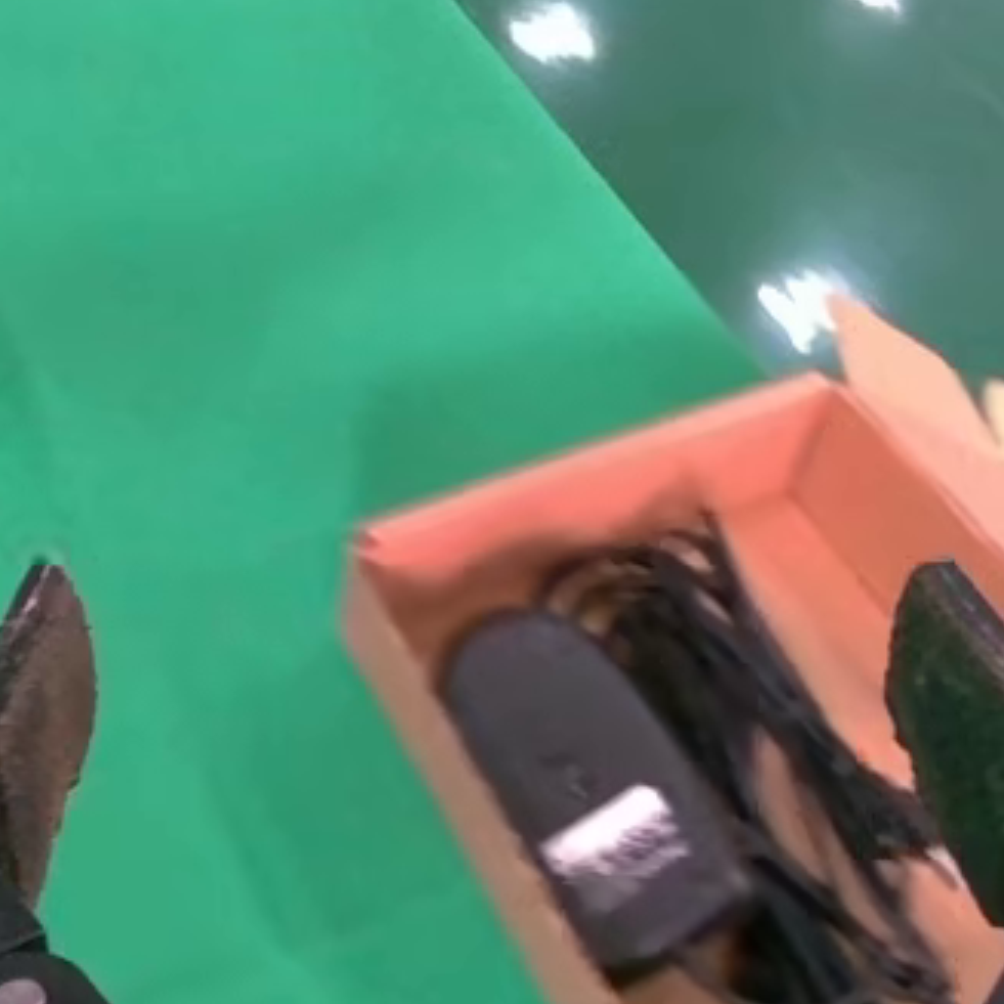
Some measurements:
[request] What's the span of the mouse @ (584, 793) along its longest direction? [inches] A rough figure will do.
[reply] ~4 in
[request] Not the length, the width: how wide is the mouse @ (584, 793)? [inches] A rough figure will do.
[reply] ~2 in
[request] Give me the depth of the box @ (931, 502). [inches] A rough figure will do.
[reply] ~16 in
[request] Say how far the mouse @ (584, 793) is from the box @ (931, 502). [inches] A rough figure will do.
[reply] ~6 in
